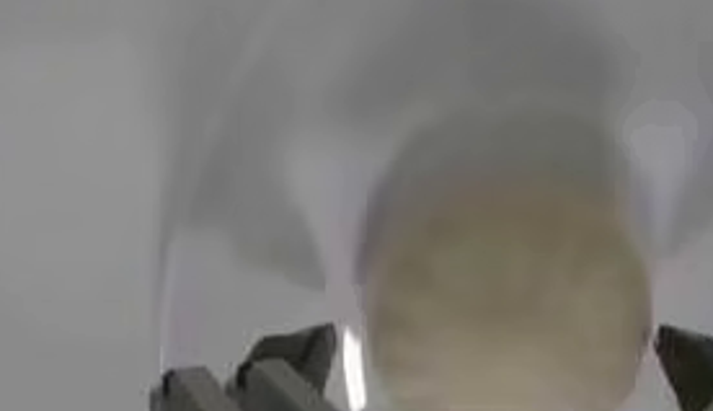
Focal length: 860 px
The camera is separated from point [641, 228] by 0.252 metres.
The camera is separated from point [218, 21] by 0.259 metres.
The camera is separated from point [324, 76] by 0.239 metres.
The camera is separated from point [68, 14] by 0.262 metres.
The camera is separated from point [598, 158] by 0.250 metres.
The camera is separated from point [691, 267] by 0.252 metres.
